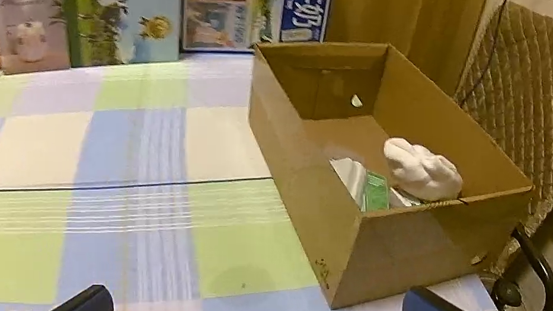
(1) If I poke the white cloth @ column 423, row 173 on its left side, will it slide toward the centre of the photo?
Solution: No
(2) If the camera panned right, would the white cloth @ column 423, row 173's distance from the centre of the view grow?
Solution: No
